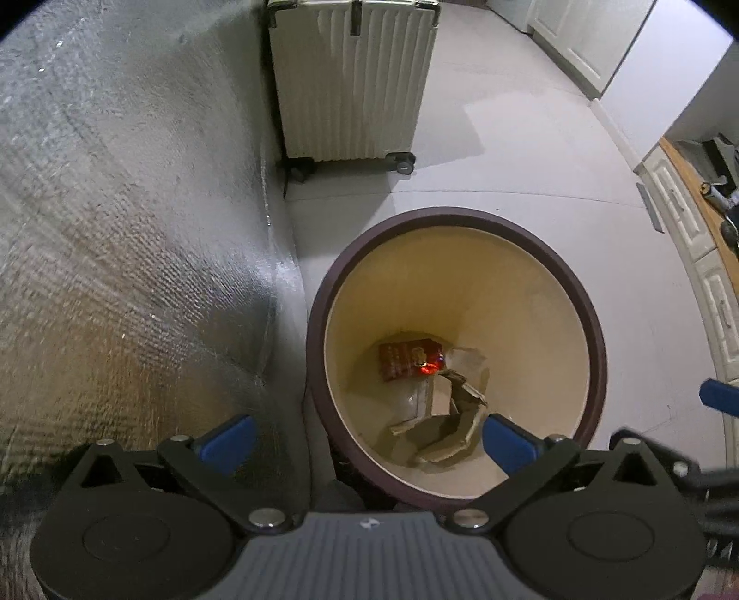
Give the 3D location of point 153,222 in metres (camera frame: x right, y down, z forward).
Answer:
(-0.106, -0.056, 0.139)

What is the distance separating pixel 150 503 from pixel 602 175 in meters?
1.51

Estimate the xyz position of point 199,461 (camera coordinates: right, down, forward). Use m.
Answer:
(-0.045, 0.033, 0.079)

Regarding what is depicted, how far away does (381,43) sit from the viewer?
1.669 feet

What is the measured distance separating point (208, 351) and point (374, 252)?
0.505 ft

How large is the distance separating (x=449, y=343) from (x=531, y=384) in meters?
0.17

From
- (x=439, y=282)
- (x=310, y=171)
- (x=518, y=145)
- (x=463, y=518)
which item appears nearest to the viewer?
(x=463, y=518)

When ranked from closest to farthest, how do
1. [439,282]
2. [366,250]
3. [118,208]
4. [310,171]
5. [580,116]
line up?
[118,208] → [366,250] → [439,282] → [310,171] → [580,116]

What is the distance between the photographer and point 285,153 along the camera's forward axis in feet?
2.69

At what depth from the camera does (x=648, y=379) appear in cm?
78.2

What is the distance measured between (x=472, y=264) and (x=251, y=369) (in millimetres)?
236

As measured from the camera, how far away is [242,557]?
4.8cm

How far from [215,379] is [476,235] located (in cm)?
24.6

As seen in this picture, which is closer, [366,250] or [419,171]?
[366,250]

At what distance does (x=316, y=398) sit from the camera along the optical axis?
0.736ft

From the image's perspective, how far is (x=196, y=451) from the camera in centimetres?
9.2

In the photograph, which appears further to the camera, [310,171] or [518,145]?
[518,145]

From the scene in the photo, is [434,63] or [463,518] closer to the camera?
[463,518]

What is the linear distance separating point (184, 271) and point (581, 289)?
1.012 feet

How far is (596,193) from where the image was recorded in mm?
974

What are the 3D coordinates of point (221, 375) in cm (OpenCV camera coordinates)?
(-10.3, 2.7, 22.6)

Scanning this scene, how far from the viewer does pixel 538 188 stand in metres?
0.94

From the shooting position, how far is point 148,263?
13.5 centimetres
